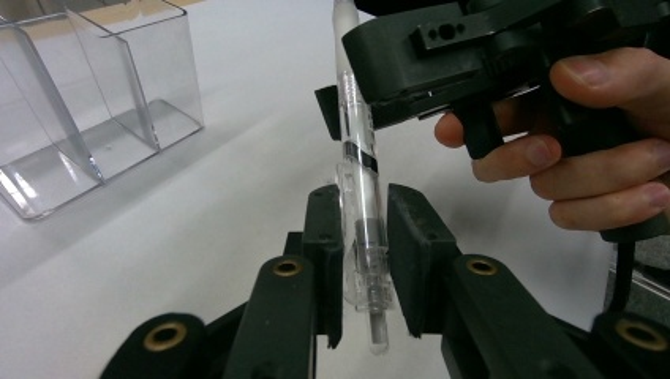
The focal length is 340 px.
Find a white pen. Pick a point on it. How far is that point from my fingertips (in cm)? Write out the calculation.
Where the fingertips would meet: at (366, 209), depth ~ 11.2 cm
White pen: at (364, 229), depth ~ 8.9 cm
Ahead = object depth - fingertip depth = 8.9 - 11.2 = -2.3 cm
Right of the fingertips ~ -0.3 cm
Down from the fingertips ~ 0.4 cm
Total distance = sqrt(ahead**2 + right**2 + down**2) = sqrt((-2.3)**2 + (-0.3)**2 + 0.4**2) = 2.4 cm
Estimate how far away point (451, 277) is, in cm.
6.9
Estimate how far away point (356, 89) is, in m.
0.108
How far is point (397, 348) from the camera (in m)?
0.171
